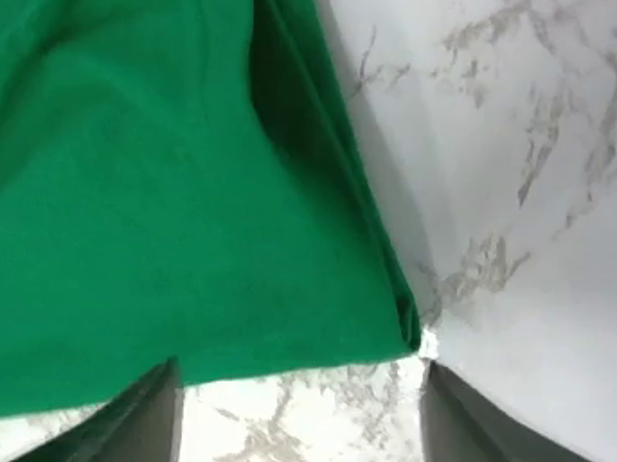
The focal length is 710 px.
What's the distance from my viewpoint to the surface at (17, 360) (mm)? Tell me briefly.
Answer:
From the viewpoint of this photo, the surface at (17, 360) is 247 mm away.
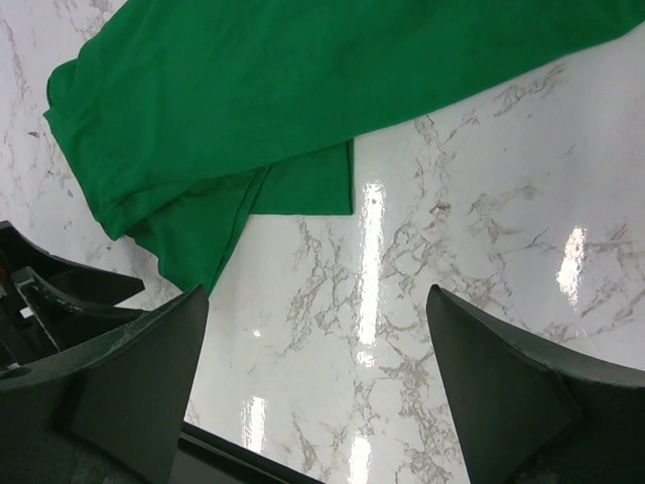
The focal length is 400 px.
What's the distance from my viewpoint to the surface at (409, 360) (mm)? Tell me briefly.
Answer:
From the viewpoint of this photo, the surface at (409, 360) is 268 mm away.
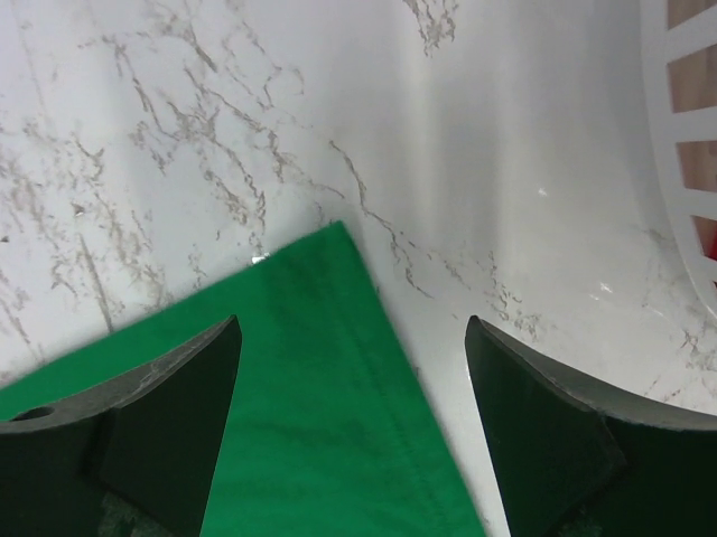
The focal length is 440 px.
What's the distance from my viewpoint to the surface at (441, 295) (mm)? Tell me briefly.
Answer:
From the viewpoint of this photo, the surface at (441, 295) is 171 mm away.
